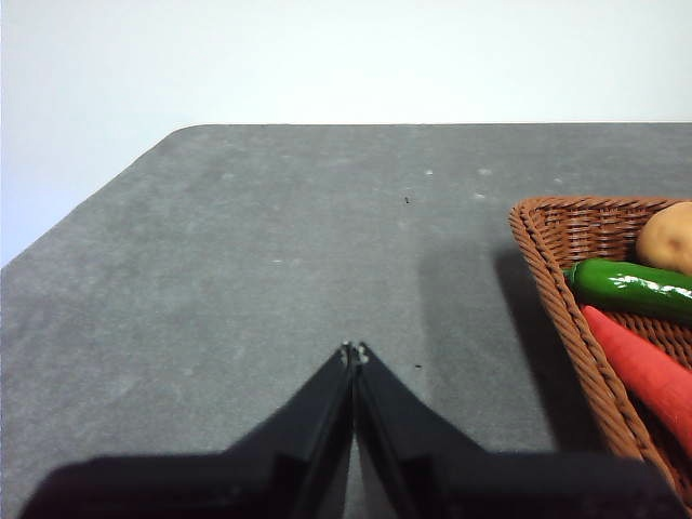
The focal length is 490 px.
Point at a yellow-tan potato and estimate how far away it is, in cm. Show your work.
Location: (670, 237)
Opposite edges: (663, 209), (663, 268)
Span in the image = 268 − 209 = 59 px
Real span ≈ 4.1 cm
Depth = focal length × real span / span in the image = 490 × 4.1 / 59 = 34.1 cm
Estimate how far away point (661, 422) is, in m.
0.245
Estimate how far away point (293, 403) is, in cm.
9.5
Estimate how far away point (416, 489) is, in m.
0.062
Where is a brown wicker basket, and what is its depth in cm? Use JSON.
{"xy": [567, 323], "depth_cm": 24.2}
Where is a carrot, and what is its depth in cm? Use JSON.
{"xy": [648, 373], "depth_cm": 24.5}
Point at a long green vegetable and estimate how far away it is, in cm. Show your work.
Location: (633, 289)
Opposite edges: (625, 312), (634, 264)
Span in the image = √((634 − 625)² + (312 − 264)²) = 49 px
Real span ≈ 3.2 cm
Depth = focal length × real span / span in the image = 490 × 3.2 / 49 = 32.0 cm
